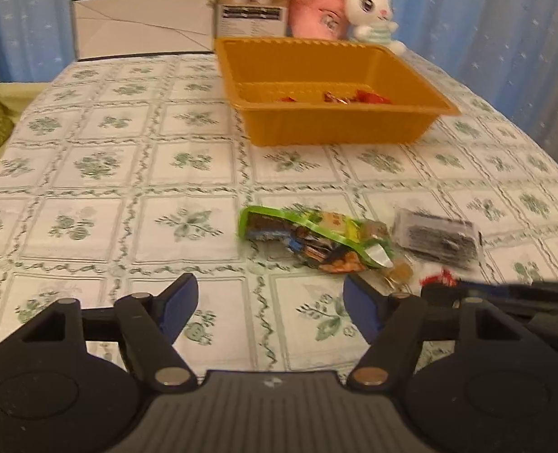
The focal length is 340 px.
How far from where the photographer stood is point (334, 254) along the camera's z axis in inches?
9.18

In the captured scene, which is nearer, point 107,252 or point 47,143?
point 107,252

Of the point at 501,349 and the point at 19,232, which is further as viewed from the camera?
the point at 19,232

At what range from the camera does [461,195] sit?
33.2 centimetres

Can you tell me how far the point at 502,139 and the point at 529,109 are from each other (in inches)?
29.98

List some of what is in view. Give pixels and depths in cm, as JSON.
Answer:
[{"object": "flat white box", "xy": [145, 25], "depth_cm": 49.1}]

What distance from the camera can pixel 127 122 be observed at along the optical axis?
0.363 metres

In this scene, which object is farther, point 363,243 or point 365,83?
point 365,83

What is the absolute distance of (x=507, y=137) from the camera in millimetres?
458

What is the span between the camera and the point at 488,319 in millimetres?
80

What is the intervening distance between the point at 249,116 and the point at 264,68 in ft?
0.598

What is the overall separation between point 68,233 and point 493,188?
45.1 cm

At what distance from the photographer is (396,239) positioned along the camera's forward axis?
10.18 inches

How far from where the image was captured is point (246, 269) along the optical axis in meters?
0.241

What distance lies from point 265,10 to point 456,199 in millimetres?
477

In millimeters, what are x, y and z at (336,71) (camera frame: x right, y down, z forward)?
(89, -236, 473)

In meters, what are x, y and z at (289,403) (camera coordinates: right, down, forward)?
(0.002, 0.033, 0.056)

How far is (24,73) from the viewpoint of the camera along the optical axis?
0.894 meters
